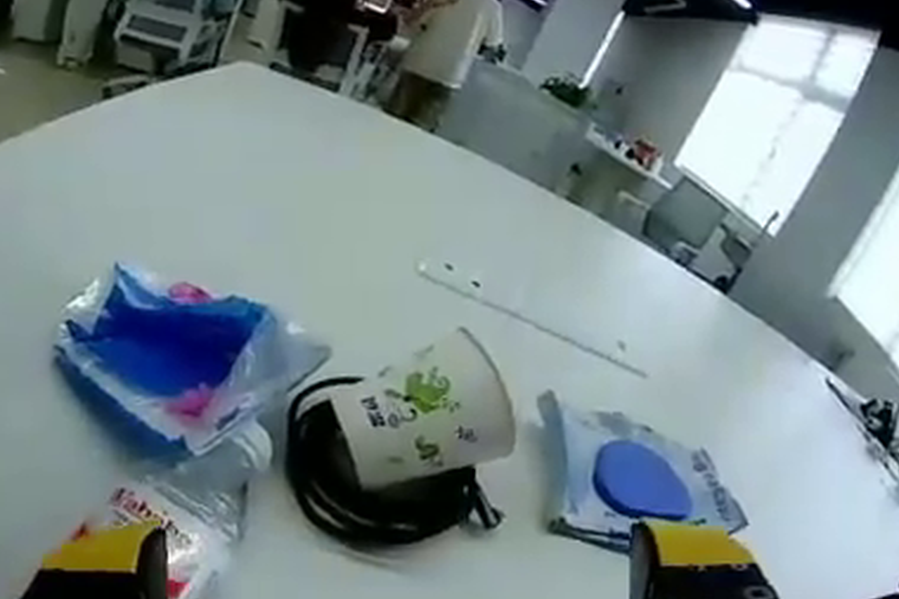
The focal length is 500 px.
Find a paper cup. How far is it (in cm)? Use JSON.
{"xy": [434, 413], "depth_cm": 23.1}
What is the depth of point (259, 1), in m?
4.188
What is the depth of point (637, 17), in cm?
537.2
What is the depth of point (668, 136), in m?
4.147
